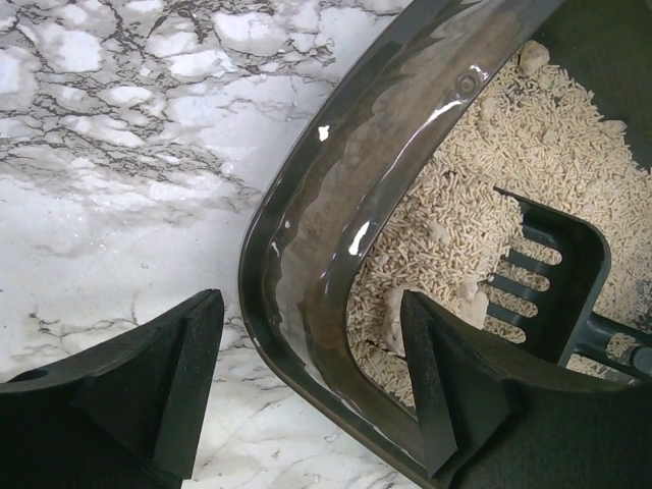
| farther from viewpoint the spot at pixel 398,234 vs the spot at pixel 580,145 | the spot at pixel 580,145 |
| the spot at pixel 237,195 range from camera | 23.2 cm |
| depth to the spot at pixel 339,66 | 23.2 cm |
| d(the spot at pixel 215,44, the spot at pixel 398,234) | 14.6 cm |
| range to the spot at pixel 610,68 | 23.6 cm |
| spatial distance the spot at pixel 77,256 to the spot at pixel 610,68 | 32.8 cm |
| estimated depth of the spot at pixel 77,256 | 22.1 cm |
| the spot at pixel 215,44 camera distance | 21.9 cm |
